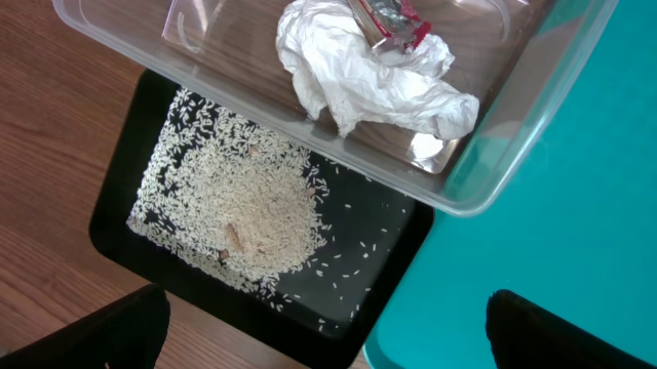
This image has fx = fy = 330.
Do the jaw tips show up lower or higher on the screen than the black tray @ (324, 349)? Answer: The jaw tips are higher in the photo.
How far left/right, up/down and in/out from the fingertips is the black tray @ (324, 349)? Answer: It's 5 mm left, 211 mm down and 148 mm forward.
